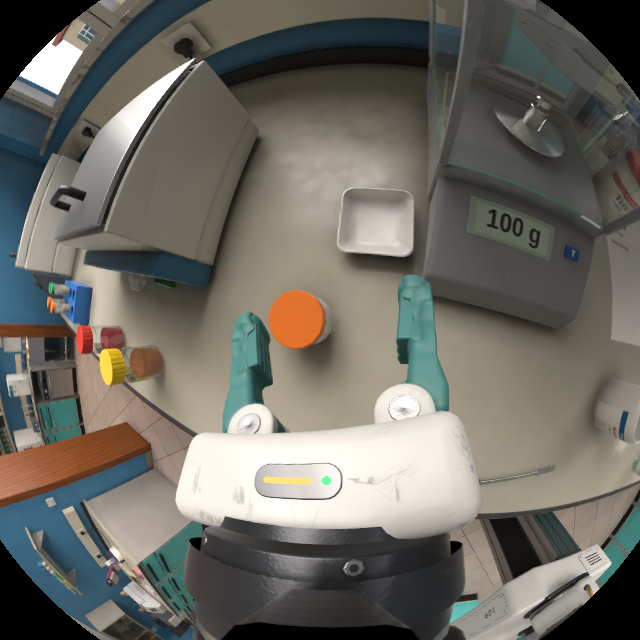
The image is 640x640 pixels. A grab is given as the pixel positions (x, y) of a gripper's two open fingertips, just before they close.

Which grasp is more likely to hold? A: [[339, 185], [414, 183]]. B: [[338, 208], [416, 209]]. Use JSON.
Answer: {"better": "B", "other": "misses"}

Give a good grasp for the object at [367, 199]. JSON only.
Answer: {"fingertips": [[338, 223], [417, 228]]}

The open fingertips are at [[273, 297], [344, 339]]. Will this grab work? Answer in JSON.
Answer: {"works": true}

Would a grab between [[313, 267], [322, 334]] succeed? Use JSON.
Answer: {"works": false, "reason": "finger_hits_object"}

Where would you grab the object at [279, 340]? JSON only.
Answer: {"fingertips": [[303, 355], [308, 284]]}

